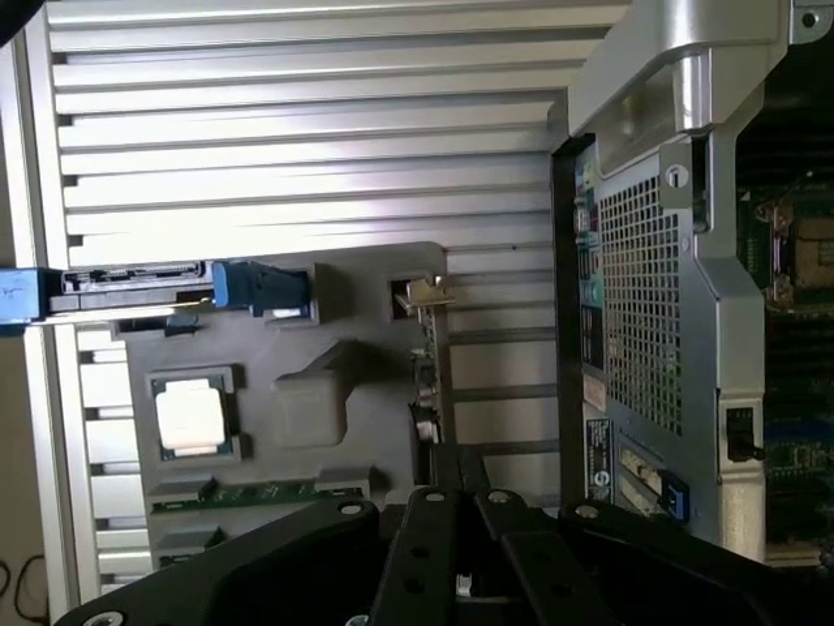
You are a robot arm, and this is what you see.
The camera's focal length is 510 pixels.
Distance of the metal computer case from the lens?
8.8 inches

